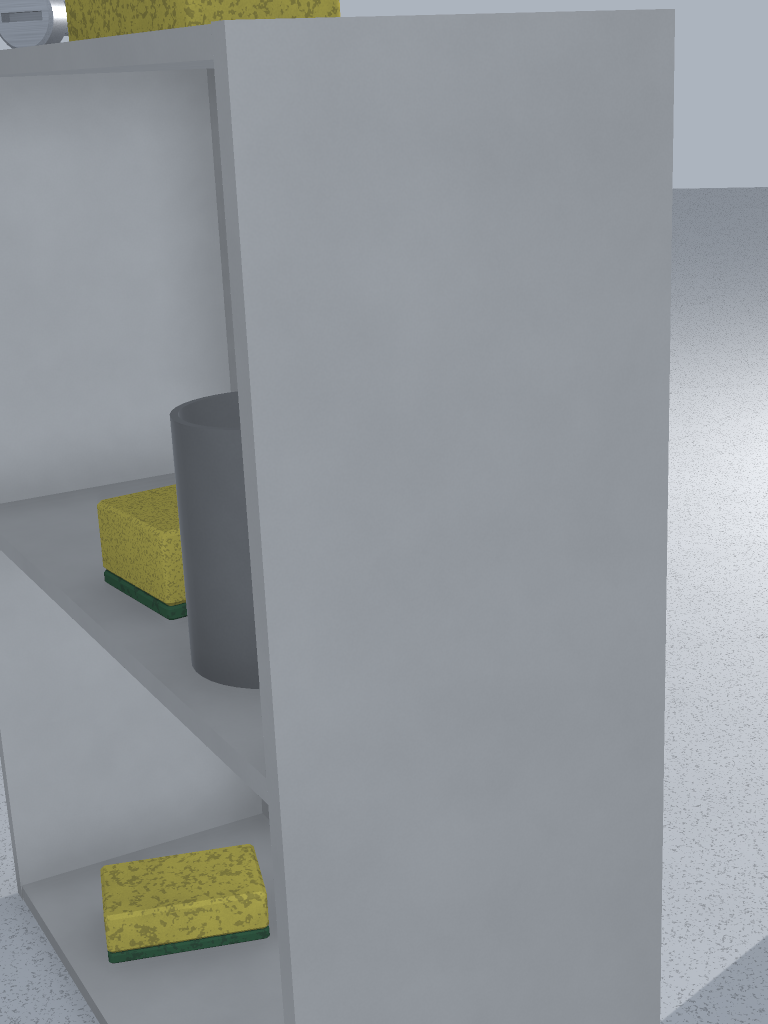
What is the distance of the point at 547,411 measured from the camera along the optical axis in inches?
18.87

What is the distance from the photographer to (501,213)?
45.3 cm

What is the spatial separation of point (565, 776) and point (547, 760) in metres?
0.012

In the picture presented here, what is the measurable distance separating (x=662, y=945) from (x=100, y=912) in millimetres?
315

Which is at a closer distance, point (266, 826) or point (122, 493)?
point (122, 493)

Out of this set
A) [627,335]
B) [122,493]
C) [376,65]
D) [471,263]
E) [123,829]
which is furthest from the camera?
[123,829]

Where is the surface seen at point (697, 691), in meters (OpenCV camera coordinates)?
(0.238, 0.136, 1.101)

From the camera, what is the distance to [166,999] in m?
0.745

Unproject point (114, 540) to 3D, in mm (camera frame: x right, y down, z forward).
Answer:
(-119, 13, 642)

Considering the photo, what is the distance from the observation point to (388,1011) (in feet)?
1.662

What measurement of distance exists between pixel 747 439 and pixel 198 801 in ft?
3.633

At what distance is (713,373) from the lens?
2.199 metres

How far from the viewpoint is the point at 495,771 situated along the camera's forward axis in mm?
505

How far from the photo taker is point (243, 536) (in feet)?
1.717

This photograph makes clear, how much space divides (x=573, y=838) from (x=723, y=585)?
0.825 metres

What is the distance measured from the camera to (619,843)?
543 mm

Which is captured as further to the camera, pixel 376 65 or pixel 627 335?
pixel 627 335
